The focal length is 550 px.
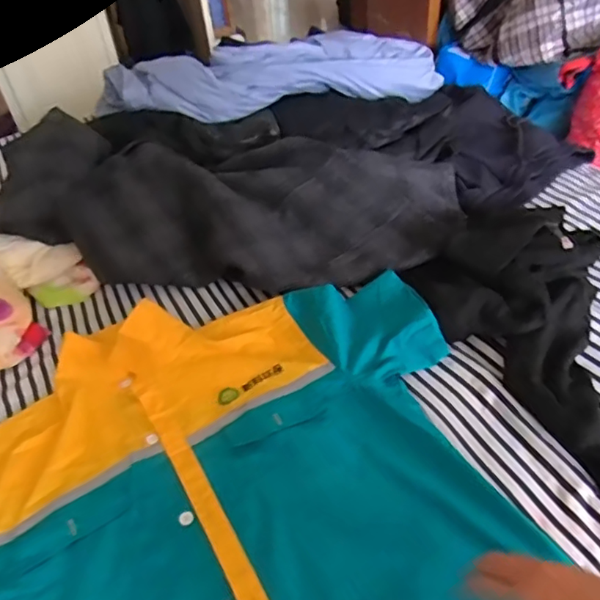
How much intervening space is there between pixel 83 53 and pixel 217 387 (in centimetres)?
145.5

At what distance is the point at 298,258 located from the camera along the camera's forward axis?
864 millimetres

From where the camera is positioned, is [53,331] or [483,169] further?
[483,169]

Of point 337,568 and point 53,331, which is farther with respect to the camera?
point 53,331

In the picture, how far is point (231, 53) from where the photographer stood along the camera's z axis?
1.09 metres

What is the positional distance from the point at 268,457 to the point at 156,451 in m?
0.15

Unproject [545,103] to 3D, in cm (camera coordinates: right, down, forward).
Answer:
(89.3, -71.4, 198.7)

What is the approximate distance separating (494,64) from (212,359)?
5.333ft

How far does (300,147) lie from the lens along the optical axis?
1.00m

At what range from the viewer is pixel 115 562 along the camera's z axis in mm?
564

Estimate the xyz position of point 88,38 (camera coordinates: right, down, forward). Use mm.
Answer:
(-664, -820, 1712)

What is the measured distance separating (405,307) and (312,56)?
60.6 centimetres

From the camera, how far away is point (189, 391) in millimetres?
734

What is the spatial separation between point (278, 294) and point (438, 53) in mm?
1597

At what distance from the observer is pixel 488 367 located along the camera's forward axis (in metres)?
0.71

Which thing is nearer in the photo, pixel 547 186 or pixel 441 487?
pixel 441 487

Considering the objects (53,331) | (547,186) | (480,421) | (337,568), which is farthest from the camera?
(547,186)

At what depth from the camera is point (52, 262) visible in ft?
3.04

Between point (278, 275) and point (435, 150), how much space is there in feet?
1.34

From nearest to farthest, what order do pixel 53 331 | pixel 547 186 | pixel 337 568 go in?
1. pixel 337 568
2. pixel 53 331
3. pixel 547 186

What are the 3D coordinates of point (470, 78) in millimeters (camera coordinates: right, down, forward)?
(598, -778, 1915)

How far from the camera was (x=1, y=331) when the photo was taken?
798mm

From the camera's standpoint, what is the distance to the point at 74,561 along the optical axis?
56.5 centimetres
